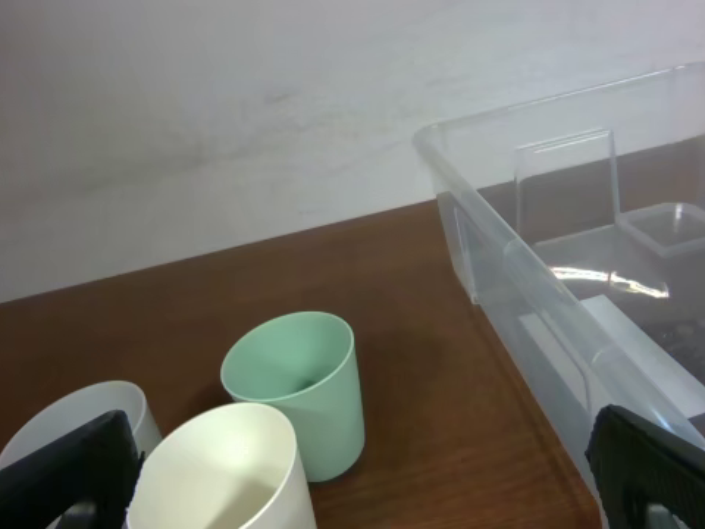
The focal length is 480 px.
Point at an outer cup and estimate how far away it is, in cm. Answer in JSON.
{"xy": [222, 479], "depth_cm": 25.5}
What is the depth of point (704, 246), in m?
0.409
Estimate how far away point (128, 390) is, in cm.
28.1
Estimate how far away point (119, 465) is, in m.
0.089
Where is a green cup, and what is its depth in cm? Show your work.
Position in the image: (290, 362)
Edge pixels: (258, 326), (363, 439)
Span in pixels = √((363 − 258)² + (439 − 326)²) = 154 px
Physical span ≈ 9.7 cm
Distance from the camera = focal length × physical span ÷ span in pixels = 480 × 9.7 ÷ 154 = 30.2 cm
